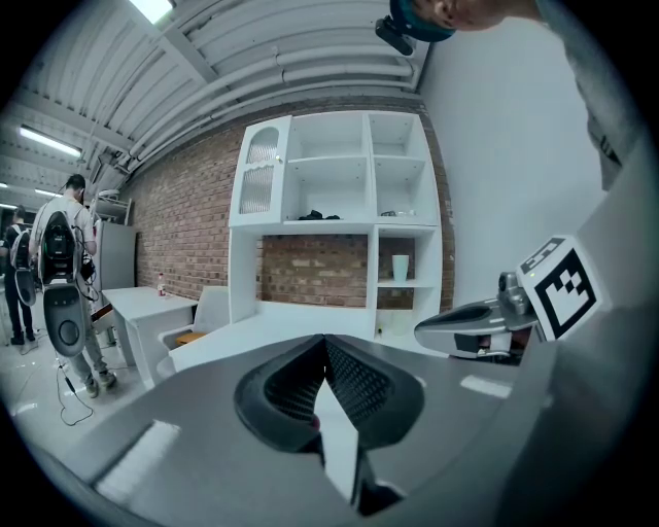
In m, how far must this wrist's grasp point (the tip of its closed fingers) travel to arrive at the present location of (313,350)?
0.024

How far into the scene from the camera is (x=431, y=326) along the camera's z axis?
0.476ft

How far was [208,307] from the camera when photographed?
999 mm

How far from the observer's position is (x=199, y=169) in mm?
1155

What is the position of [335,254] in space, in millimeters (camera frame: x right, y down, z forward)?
(55, -43, 958)

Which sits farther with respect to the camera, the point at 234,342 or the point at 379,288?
the point at 379,288

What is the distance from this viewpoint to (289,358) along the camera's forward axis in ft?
0.242

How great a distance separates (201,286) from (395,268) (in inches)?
57.73

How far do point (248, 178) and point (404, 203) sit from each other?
0.879 meters

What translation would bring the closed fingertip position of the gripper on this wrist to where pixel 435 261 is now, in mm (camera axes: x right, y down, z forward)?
(468, -52, 490)

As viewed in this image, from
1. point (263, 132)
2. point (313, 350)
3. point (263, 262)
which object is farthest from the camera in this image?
point (263, 262)

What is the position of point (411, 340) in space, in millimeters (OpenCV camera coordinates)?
(368, 341, 581)

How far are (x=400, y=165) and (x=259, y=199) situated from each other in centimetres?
71.4

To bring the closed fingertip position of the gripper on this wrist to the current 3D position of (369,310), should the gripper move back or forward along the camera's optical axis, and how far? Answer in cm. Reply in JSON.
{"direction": "forward", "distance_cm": 60.1}

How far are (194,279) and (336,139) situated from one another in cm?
157.8

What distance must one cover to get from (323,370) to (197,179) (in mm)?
1863

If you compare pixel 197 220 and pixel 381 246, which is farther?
pixel 197 220

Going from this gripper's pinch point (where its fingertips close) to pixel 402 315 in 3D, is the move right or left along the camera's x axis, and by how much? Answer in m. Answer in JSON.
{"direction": "right", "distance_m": 0.334}

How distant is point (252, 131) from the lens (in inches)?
27.94

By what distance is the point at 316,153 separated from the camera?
90.6cm

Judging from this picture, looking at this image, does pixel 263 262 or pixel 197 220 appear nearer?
pixel 263 262

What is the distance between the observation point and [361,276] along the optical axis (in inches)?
36.77

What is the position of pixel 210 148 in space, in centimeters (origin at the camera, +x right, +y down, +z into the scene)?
(-117.6, -115.1, 114.8)

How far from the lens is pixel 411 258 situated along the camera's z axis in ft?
2.845

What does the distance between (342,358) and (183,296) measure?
5.715ft

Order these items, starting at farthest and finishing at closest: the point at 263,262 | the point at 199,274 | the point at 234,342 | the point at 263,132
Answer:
the point at 199,274 > the point at 263,262 > the point at 263,132 > the point at 234,342

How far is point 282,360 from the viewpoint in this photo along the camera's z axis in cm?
7.1
